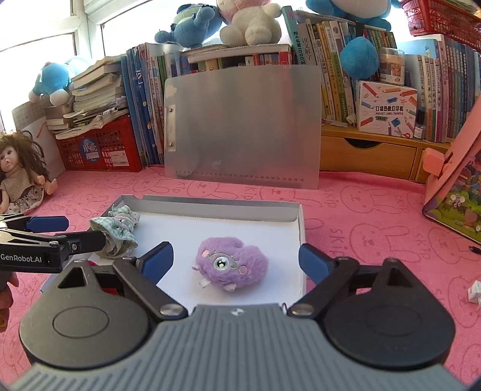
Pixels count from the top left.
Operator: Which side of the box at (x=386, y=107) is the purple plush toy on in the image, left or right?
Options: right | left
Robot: left
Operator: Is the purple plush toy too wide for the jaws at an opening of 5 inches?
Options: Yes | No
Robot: No
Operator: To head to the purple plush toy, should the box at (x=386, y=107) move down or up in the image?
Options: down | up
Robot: down
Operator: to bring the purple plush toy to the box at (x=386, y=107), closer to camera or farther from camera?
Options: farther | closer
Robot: farther
